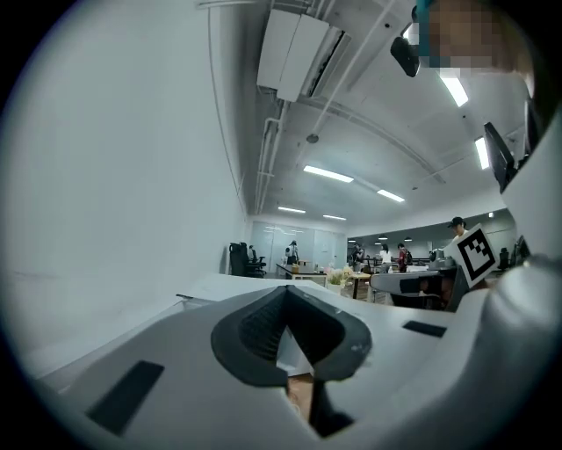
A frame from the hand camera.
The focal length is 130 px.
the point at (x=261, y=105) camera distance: 6ft
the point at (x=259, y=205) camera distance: 15ft
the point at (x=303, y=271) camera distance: 8ft
